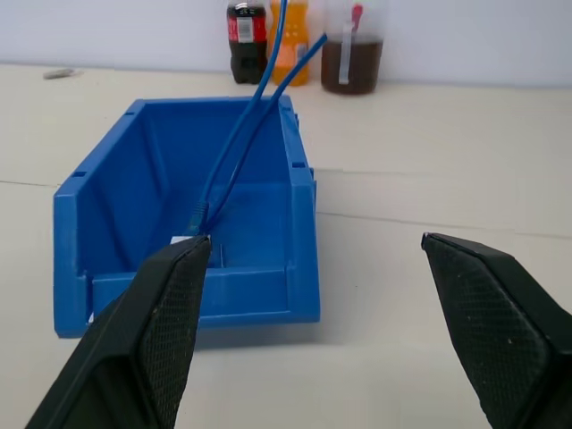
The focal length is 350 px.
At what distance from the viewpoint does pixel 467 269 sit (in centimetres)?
7.9

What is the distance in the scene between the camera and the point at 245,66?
1.873ft

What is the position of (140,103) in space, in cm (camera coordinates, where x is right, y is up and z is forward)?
(-11.0, 8.8, 27.2)

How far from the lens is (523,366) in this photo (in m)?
0.06

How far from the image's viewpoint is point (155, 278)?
70 millimetres

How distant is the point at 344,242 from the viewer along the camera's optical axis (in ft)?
0.88

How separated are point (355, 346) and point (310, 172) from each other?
0.10m

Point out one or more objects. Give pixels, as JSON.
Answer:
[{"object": "blue cable", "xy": [231, 138]}]

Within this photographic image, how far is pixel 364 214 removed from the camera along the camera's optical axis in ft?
0.96

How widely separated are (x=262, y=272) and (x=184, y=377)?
9.4 centimetres

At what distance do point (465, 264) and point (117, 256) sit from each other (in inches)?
7.46

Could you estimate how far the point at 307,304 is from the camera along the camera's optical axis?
0.549ft

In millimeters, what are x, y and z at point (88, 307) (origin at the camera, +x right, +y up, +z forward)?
(-92, -43, 166)

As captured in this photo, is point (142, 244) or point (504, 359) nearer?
point (504, 359)

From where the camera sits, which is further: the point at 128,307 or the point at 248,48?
the point at 248,48

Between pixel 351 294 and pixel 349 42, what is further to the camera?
pixel 349 42

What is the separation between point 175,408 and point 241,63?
1.886ft

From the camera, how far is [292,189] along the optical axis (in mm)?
179
